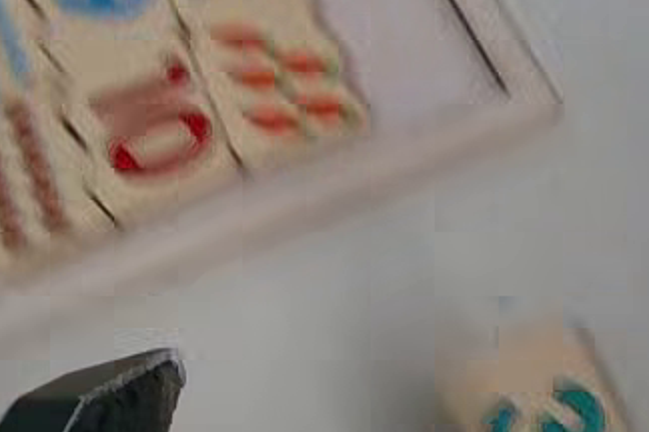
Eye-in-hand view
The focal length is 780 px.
Q: If you cut the picture in two and binned the half with the board located at (x=141, y=57), which half, right or left, did you bin?
A: Left
Q: If a hand at the photo's centre retreats from the board located at (x=141, y=57), does it go right or left?
A: Right
